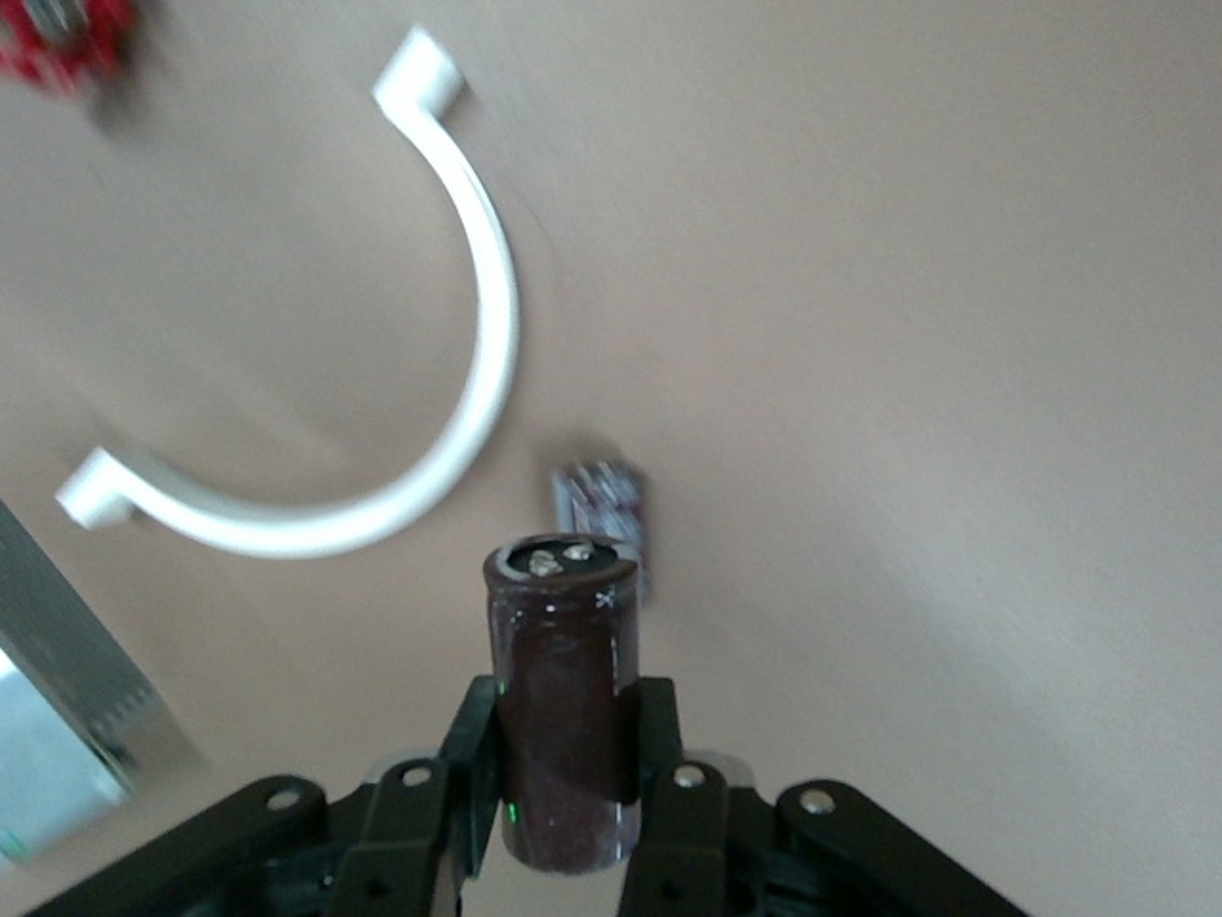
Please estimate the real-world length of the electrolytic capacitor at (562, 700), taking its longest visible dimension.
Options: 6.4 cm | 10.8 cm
6.4 cm
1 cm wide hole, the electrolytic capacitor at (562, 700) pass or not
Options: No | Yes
No
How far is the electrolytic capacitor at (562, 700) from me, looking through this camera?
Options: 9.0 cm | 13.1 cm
13.1 cm
